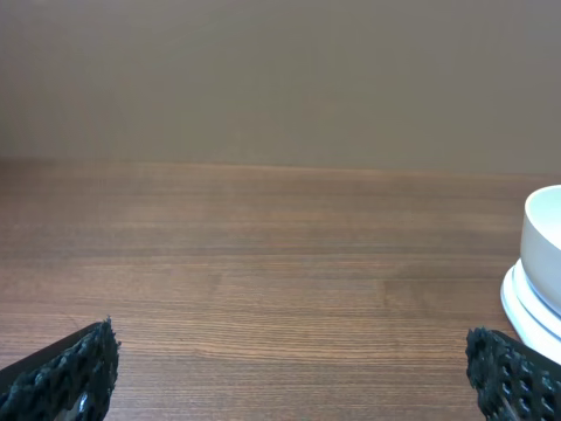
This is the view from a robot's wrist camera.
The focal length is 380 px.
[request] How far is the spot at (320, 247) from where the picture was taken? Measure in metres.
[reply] roughly 0.424 meters
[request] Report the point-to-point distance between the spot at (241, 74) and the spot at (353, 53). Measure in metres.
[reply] roughly 0.163 meters
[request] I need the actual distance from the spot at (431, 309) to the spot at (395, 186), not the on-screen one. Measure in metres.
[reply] roughly 0.255 meters
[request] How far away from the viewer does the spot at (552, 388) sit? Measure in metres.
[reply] roughly 0.066 meters
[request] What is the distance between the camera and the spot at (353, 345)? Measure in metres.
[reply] roughly 0.306 meters
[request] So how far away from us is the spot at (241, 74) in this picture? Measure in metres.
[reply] roughly 0.551 meters
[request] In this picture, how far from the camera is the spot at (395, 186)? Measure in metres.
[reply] roughly 0.559 meters
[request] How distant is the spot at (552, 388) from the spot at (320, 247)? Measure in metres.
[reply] roughly 0.358 meters
